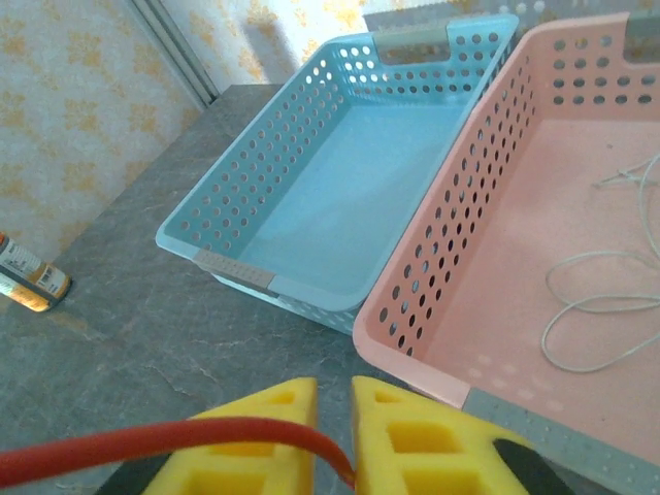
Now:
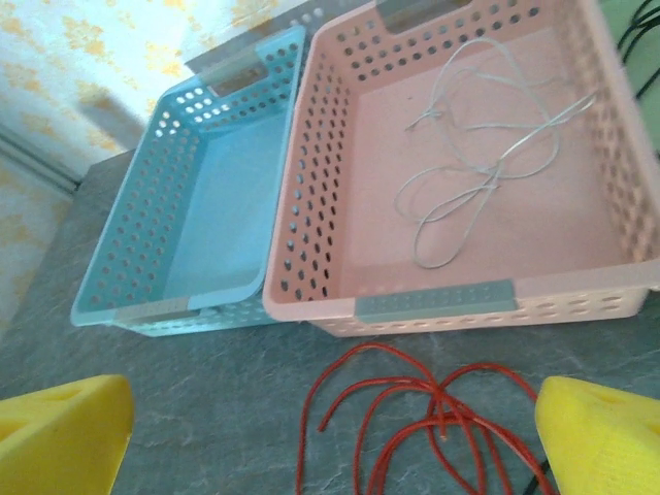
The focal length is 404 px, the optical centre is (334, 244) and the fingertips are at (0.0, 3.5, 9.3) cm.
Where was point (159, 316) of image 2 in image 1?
[236, 278]
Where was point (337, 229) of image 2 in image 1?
[460, 265]
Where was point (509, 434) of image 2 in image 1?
out of view
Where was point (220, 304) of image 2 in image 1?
[304, 301]
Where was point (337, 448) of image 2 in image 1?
out of view
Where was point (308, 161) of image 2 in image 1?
[463, 178]
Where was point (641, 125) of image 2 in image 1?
out of view
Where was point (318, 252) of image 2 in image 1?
[431, 286]
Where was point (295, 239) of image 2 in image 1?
[415, 265]
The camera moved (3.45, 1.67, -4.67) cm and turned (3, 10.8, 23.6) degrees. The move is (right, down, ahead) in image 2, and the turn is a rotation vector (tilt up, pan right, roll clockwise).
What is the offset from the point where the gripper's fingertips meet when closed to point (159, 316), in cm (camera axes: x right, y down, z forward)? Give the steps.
Same point in image 1: (236, 278)
Lens distortion: small
Without the rotation = (236, 278) rotated by (-3, -10.8, -23.6) degrees = (180, 357)
Parallax in y = 357 − 316 = 41 px
Pixels from centre = 357 − 244 = 113 px
Depth = (focal length × move down − pixels from centre × move ahead) ÷ parallax = (404 × 1.67 − 113 × (-4.67)) ÷ 41 = (674.68 − (-527.71)) ÷ 41 = 1202.39 ÷ 41 = 29.3 cm
Right of the camera = (x − centre x) × depth ÷ focal length = (159 − 334) × 29.3 ÷ 404 = -12.7 cm
Down from the camera = (y − centre y) × depth ÷ focal length = (316 − 244) × 29.3 ÷ 404 = 5.2 cm
From the fingertips = (right, down, depth) − fingertips = (-12.7, 5.2, 29.3) − (0.0, 3.5, 9.3) = (-12.7, 1.7, 20.0) cm
Between the fingers? no
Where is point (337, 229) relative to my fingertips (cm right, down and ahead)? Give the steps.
Same point in image 1: (460, 265)
Lens distortion: small
Without the rotation = (460, 265) rotated by (-3, -10.8, -23.6) degrees = (384, 249)
Parallax in x = 384 − 337 = 47 px
Pixels from centre = 384 − 334 = 50 px
Depth = (focal length × move right − pixels from centre × move ahead) ÷ parallax = (404 × 3.45 − 50 × (-4.67)) ÷ 47 = (1393.8 − (-233.5)) ÷ 47 = 1627.3 ÷ 47 = 34.6 cm
Right of the camera = (x − centre x) × depth ÷ focal length = (337 − 334) × 34.6 ÷ 404 = 0.3 cm
Down from the camera = (y − centre y) × depth ÷ focal length = (229 − 244) × 34.6 ÷ 404 = -1.3 cm
From the fingertips = (right, down, depth) − fingertips = (0.3, -1.3, 34.6) − (0.0, 3.5, 9.3) = (0.3, -4.8, 25.3) cm
Between the fingers? no
